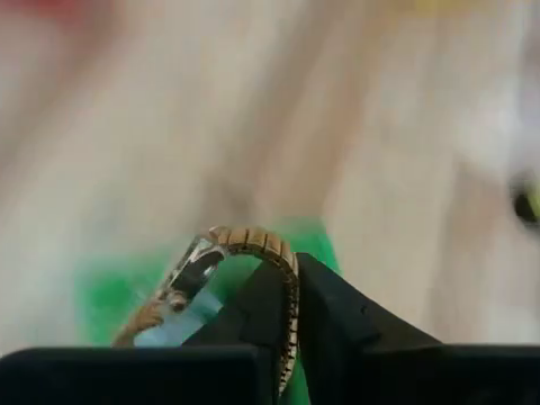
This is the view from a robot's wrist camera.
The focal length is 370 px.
Input: Which is farther away in this picture, the spot at pixel (334, 367) or the spot at pixel (523, 137)? Answer in a sentence.
Output: Comparing how far the spot at pixel (334, 367) and the spot at pixel (523, 137) are from the camera, the farther is the spot at pixel (523, 137).
Input: Which is closer to the camera if you compare the spot at pixel (512, 335) and the spot at pixel (172, 230)? Answer in a sentence.
Output: The nearer to the camera, of the spot at pixel (512, 335) and the spot at pixel (172, 230), is the spot at pixel (172, 230).
Input: Guess how far the spot at pixel (84, 142) is from the lens. Use centimetres. Answer in a sentence.
Output: The spot at pixel (84, 142) lies at roughly 22.7 cm from the camera.
Input: Depth estimate for the spot at pixel (225, 209), please. Use centimetres. Answer in a sentence.
Output: From the look of it, the spot at pixel (225, 209) is 23.9 cm from the camera.
Input: Quick one: depth of the spot at pixel (299, 198)? Use centimetres. Answer in a sentence.
Output: The camera is separated from the spot at pixel (299, 198) by 25.8 cm.
